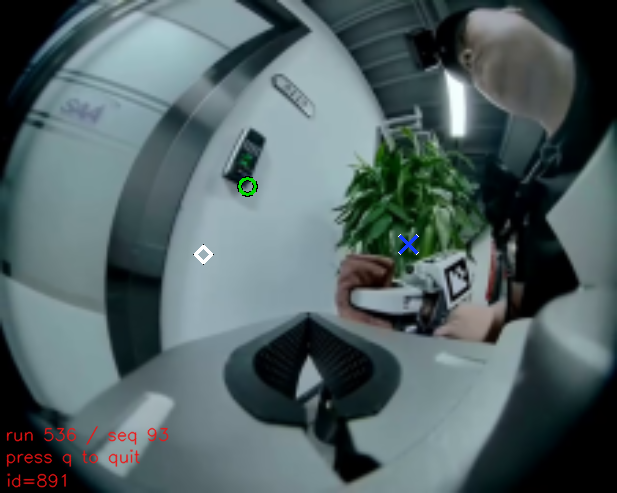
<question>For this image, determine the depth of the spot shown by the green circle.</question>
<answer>~43.5 cm</answer>
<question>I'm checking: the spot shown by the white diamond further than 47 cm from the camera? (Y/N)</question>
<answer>N</answer>
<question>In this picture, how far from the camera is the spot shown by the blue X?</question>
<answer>~39.2 cm</answer>
